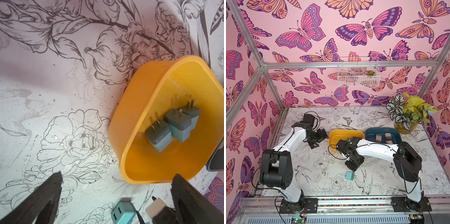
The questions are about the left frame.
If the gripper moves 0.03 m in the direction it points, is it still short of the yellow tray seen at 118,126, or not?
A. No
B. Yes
B
